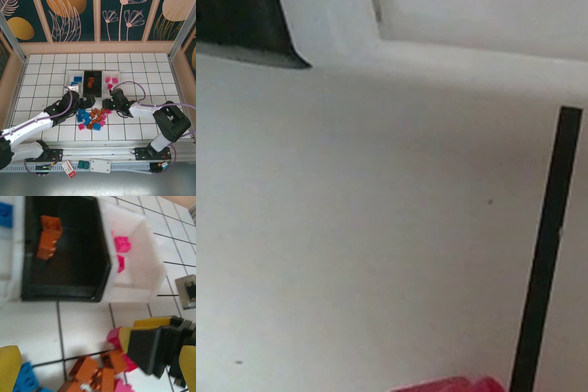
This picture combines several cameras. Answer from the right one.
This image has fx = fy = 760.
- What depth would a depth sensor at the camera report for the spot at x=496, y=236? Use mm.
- 131 millimetres
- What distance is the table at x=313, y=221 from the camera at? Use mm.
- 146 millimetres
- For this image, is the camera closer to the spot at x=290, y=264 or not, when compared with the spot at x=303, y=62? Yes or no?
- no
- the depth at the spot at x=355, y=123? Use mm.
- 145 millimetres
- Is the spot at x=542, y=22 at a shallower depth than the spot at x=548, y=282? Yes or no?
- yes
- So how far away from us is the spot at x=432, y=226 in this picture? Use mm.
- 136 millimetres
